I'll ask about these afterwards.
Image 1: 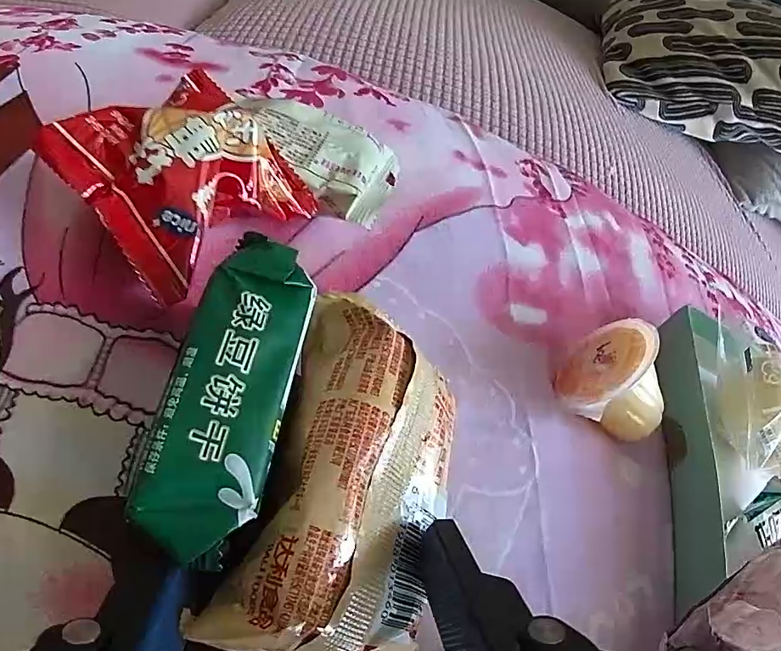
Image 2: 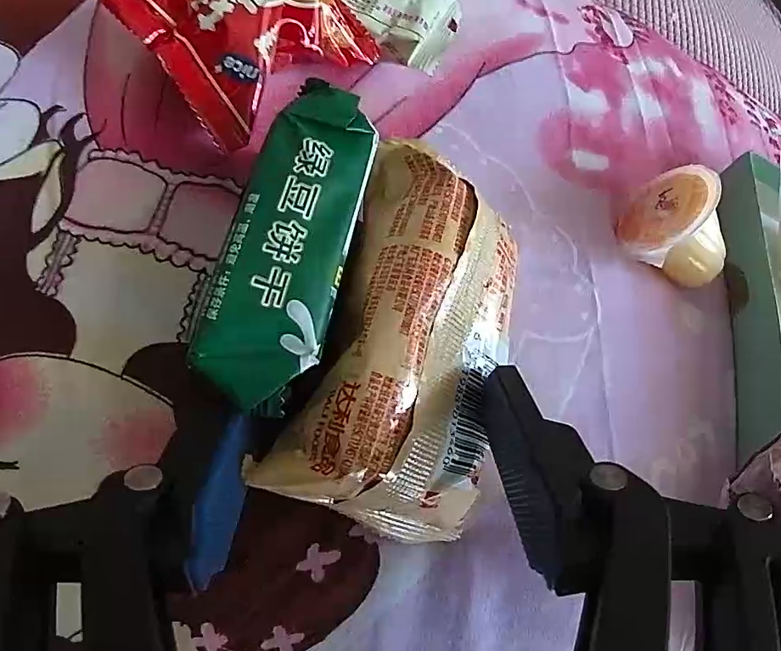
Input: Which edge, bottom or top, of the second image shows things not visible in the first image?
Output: Bottom.
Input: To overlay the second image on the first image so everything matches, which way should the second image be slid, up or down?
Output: Down.
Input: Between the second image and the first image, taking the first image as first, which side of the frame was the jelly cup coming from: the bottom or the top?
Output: The bottom.
